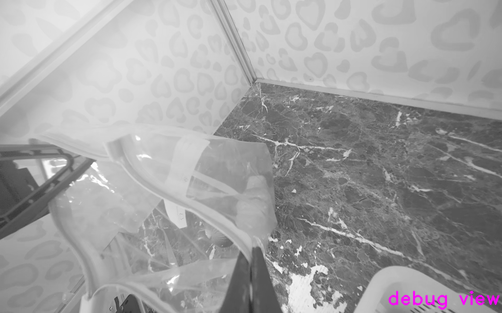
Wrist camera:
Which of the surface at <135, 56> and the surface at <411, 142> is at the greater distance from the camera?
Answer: the surface at <135, 56>
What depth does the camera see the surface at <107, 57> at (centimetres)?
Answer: approx. 43.9 cm
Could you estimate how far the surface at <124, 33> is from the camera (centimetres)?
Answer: approx. 44.6 cm
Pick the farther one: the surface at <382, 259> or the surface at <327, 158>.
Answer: the surface at <327, 158>
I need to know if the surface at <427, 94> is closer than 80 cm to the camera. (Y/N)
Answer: Y
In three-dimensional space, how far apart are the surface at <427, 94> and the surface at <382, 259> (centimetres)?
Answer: approx. 35.0 cm
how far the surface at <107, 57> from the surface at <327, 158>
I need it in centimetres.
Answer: approx. 58.9 cm
